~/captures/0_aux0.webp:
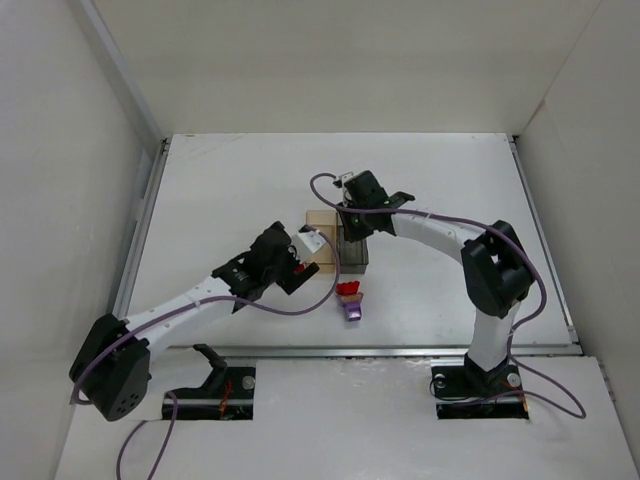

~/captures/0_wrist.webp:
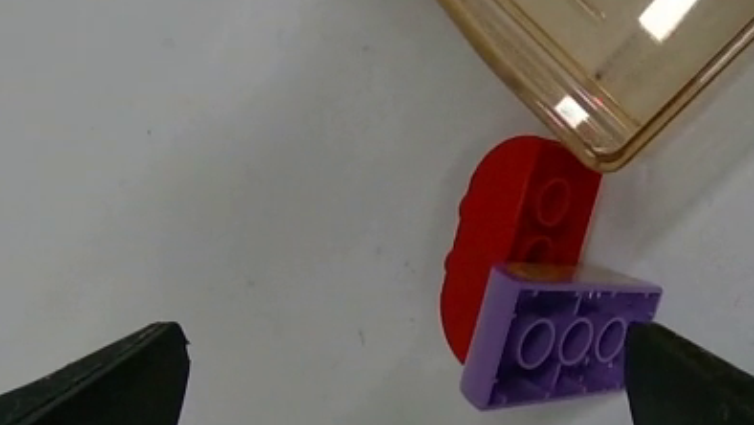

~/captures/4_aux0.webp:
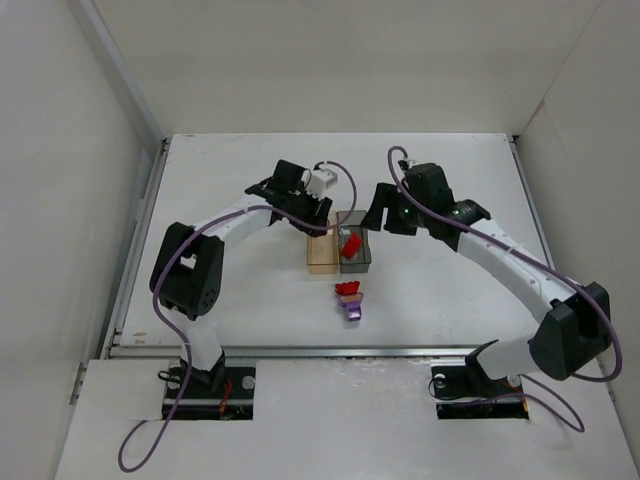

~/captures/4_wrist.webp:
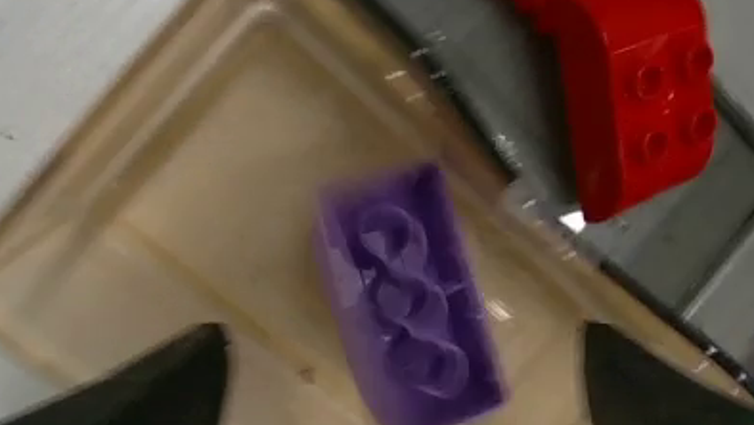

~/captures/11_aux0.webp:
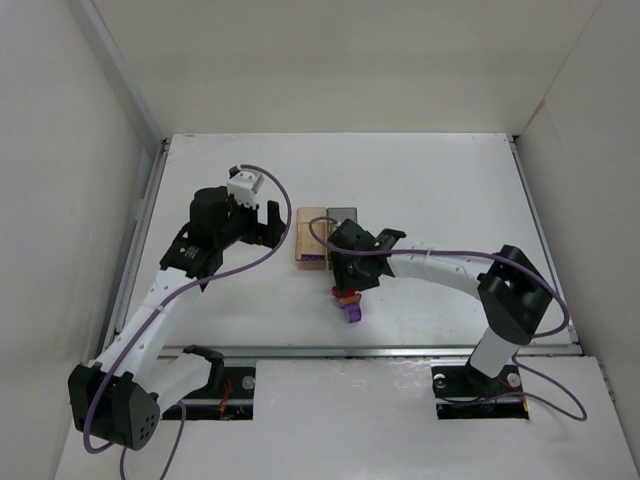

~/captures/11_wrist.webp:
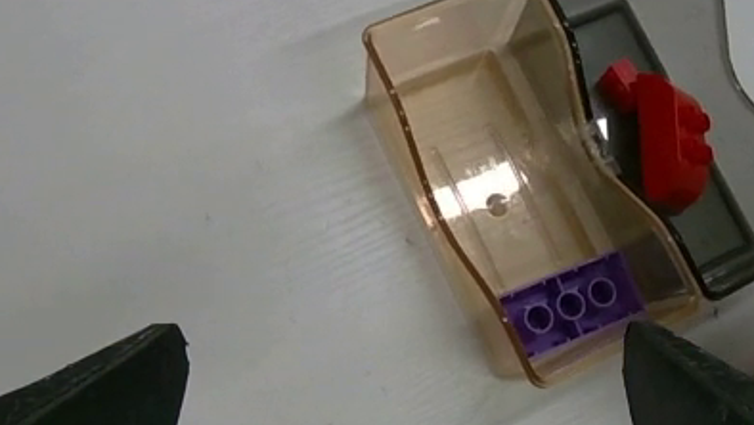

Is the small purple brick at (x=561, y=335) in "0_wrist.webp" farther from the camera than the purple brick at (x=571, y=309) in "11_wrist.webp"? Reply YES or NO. NO.
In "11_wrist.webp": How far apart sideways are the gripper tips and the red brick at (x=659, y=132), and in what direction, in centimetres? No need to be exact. 11 centimeters to the right.
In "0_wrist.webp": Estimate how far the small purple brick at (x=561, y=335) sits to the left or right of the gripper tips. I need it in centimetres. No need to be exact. 4 centimeters to the right.
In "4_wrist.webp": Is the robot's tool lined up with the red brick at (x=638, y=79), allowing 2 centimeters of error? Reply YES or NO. NO.
